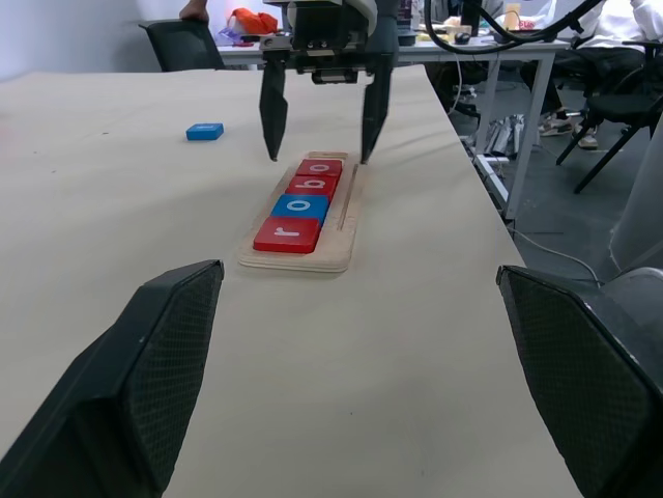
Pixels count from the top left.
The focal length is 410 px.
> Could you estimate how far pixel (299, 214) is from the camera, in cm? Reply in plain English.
Its depth is about 23 centimeters.
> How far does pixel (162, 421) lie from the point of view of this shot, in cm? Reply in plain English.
I'd estimate 7 centimeters.
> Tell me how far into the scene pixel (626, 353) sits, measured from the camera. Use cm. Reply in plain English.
Maybe 6 centimeters.
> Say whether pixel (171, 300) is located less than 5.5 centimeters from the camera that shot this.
No.
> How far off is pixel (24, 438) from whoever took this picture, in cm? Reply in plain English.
Maybe 5 centimeters.
